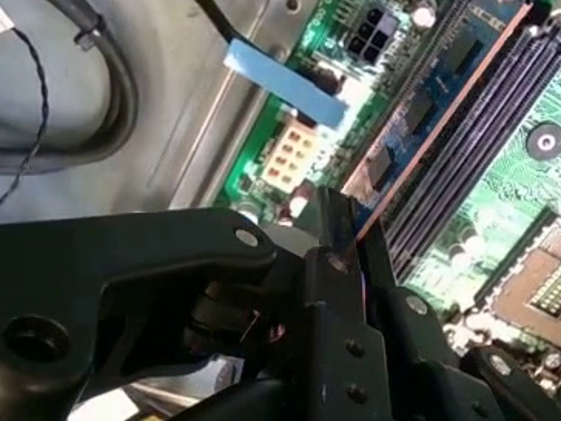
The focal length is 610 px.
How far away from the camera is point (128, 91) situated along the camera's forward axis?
7.51 inches

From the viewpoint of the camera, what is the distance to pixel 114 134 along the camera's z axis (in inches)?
7.80

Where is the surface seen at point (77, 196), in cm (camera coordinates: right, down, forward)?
(-6.9, -0.4, 21.5)

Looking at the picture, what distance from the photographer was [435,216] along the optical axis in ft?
0.62

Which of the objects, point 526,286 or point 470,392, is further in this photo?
point 526,286

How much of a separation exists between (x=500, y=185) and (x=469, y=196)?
0.033ft

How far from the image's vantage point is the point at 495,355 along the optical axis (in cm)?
11.7

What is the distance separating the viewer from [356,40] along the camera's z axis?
0.546 ft

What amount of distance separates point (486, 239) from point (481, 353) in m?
0.09

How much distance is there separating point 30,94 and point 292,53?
0.09 metres

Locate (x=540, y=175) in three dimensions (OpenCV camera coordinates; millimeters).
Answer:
(81, -11, 187)

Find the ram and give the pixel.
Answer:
[435,96]

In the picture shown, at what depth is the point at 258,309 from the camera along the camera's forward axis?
0.11 meters

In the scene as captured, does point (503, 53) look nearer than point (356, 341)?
No

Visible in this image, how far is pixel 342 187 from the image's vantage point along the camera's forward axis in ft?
0.61

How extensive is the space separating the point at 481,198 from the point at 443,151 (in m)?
0.02

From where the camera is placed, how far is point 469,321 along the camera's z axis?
0.686 feet

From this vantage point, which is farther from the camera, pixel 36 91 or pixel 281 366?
pixel 36 91
